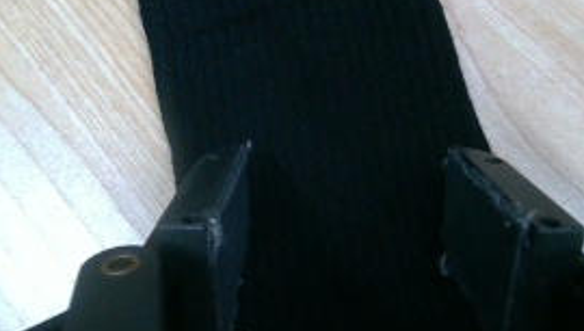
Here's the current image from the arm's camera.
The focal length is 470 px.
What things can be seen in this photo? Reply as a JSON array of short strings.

["black ribbed knit fabric item", "two dark gripper fingers", "light wood-grain surface"]

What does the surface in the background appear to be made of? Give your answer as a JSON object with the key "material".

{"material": "wood or a wood-look laminate"}

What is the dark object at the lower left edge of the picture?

A gripper finger

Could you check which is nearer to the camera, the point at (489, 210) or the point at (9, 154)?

the point at (489, 210)

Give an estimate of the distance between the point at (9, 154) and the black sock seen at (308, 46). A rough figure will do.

3 inches

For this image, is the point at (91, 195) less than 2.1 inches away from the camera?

no

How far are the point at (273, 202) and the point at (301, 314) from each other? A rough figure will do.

1 inch

